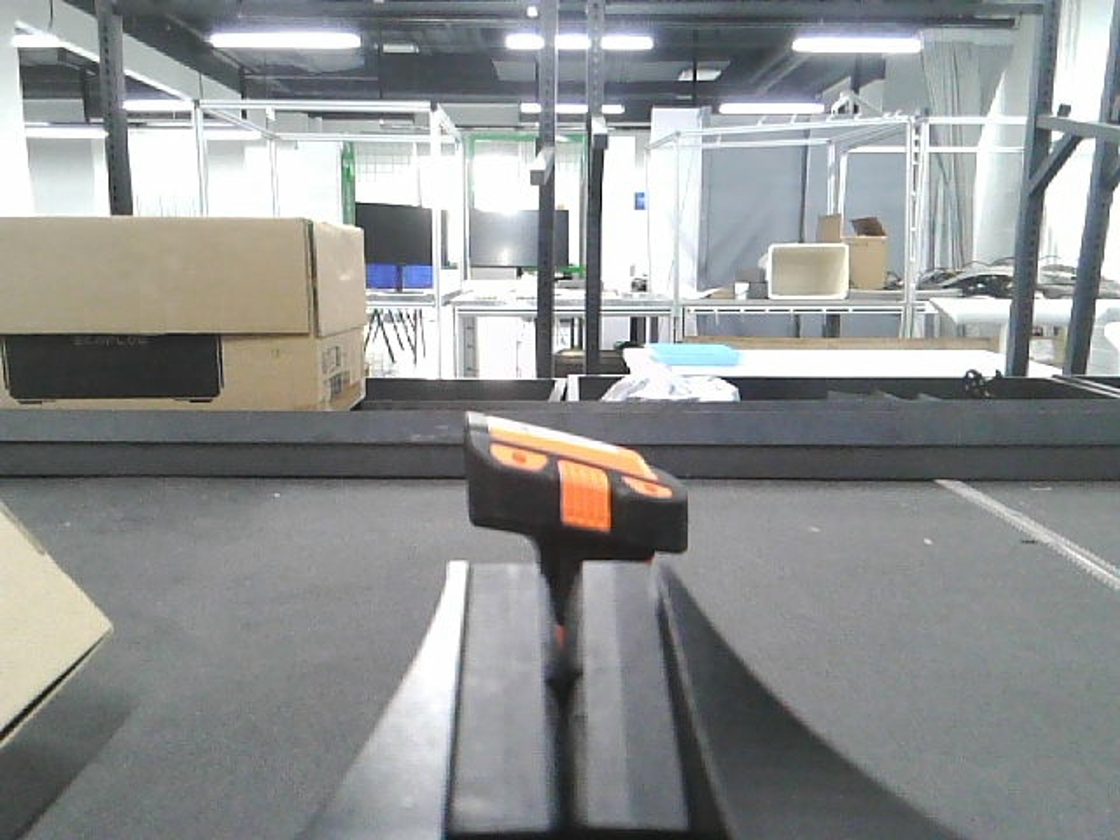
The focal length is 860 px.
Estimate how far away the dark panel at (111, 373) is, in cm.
99.9
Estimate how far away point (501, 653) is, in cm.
9.7
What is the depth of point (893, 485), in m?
0.95
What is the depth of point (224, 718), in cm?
49.4
